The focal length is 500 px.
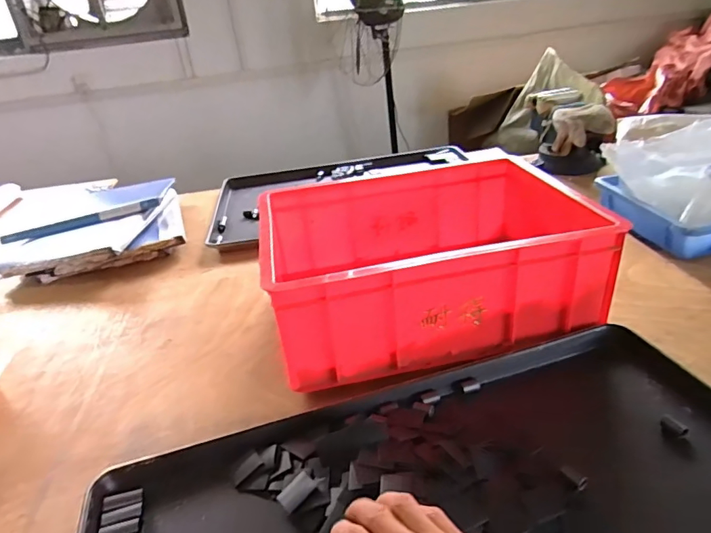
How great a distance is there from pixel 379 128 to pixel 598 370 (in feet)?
7.396

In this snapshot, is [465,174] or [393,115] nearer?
[465,174]

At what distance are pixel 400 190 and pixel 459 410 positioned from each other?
14.65 inches

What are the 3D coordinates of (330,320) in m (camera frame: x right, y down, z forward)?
(-0.027, 0.058, 0.526)

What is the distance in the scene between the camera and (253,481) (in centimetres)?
46.8

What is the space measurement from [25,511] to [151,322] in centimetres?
31.1

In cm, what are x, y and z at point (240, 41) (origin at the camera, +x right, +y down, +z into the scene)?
(-61.9, -120.7, 265.4)

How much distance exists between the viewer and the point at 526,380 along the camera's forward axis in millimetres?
554

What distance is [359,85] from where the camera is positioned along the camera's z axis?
2.597 m

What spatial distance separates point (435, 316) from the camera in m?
0.555

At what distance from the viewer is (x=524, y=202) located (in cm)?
78.3

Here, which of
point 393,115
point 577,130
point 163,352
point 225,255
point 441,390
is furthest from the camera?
point 393,115

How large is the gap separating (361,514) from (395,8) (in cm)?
231.6

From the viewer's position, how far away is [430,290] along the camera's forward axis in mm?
534

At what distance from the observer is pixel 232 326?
28.31 inches

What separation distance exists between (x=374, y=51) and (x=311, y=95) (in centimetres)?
50.5

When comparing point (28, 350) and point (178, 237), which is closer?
point (28, 350)

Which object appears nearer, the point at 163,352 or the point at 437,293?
the point at 437,293

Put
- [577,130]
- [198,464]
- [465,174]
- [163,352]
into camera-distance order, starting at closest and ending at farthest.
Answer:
[198,464] < [163,352] < [465,174] < [577,130]

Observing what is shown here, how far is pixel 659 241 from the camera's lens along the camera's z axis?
2.696 ft

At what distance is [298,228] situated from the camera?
2.509 feet

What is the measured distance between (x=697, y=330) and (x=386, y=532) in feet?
1.645

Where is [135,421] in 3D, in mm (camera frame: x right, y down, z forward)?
(-252, 177, 567)
